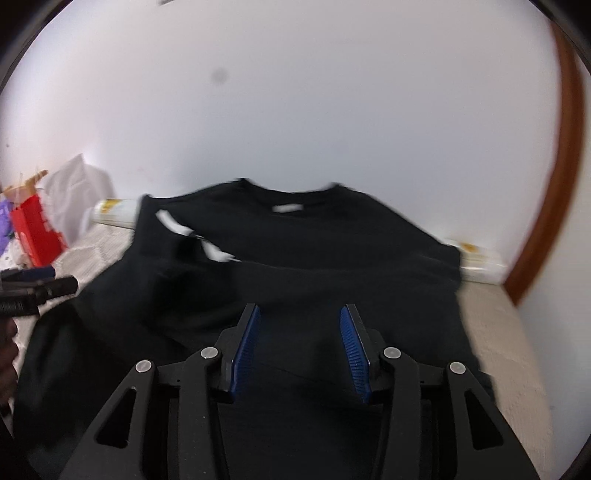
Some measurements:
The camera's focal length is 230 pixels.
| 3D distance between the spot at [276, 377] and the spot at [376, 306] | 12.3 centimeters. |
| estimated 3D distance, the spot at [347, 78] to the spot at [349, 195] | 19.5 centimeters. |
| the spot at [296, 448] distance from viewpoint | 11.8 centimeters. |
| estimated depth of the spot at [276, 377] | 16.6 centimeters. |
| 3D dist the spot at [296, 448] to the spot at [130, 236] | 39.7 centimeters. |
| the spot at [376, 306] observed depth | 22.2 centimeters. |
| how much farther the spot at [130, 236] is than the spot at [347, 78] | 4.9 centimeters. |
